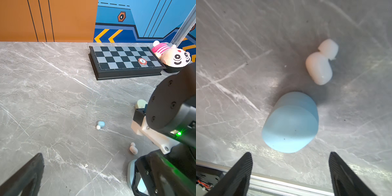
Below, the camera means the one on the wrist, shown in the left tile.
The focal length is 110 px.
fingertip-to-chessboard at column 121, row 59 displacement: right by 107 millimeters, then up by 9 millimeters, then forward by 419 millimeters
